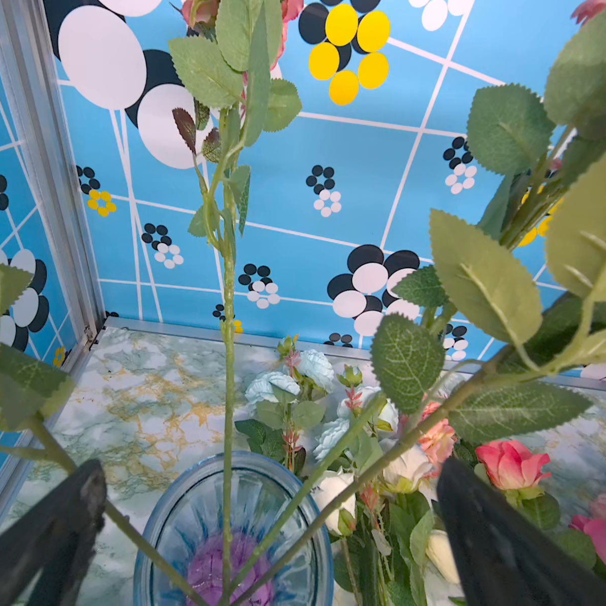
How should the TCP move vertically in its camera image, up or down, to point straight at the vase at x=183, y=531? down
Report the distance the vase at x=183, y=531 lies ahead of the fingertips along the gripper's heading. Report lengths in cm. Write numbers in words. five centimetres
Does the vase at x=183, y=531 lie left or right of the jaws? left
